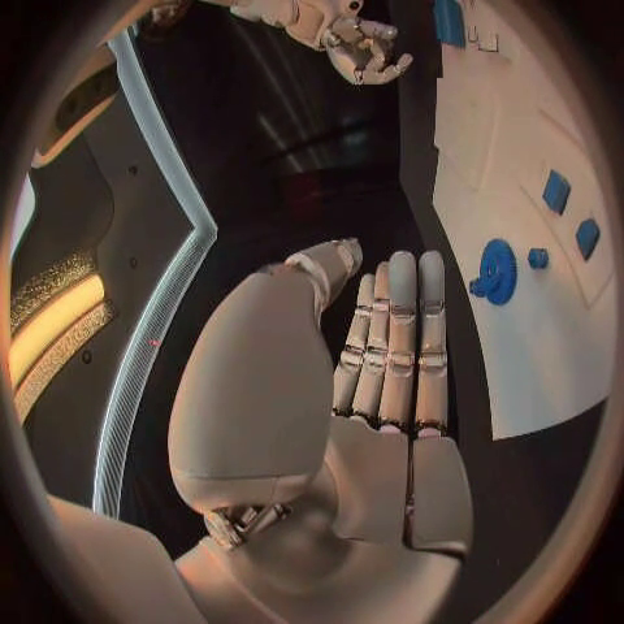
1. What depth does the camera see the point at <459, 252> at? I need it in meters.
0.232
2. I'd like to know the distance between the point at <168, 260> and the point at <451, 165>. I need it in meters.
1.529
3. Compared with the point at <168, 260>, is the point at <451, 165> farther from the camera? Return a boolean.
False
